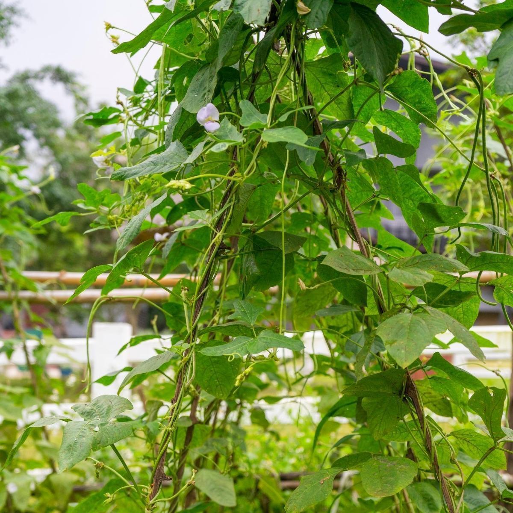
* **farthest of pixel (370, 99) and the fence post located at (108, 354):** the fence post located at (108, 354)
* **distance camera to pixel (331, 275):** 198 cm
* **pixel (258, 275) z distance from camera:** 201 cm
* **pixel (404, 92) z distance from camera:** 196 cm
